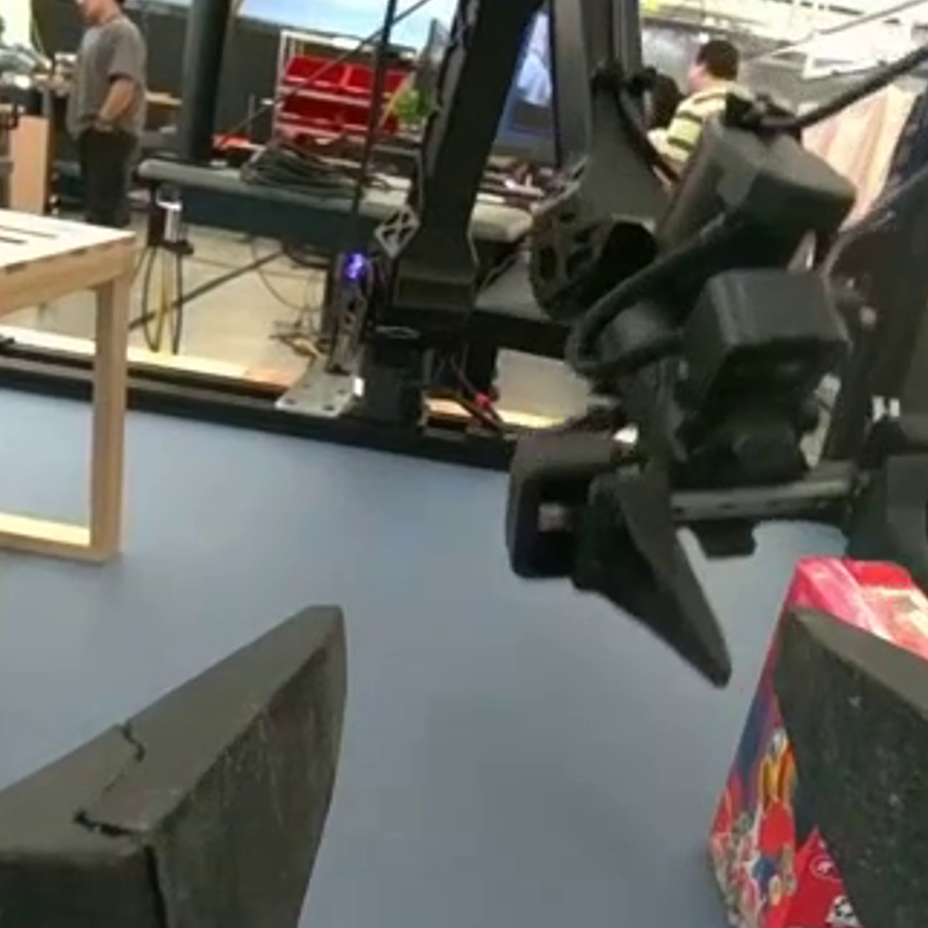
Along its own axes, the gripper should go toward the box at (796, 923) by 8.4 centimeters right and 16.3 centimeters down.
The box at (796, 923) lies ahead of the gripper tips, along the gripper axis, by 12.0 centimeters.
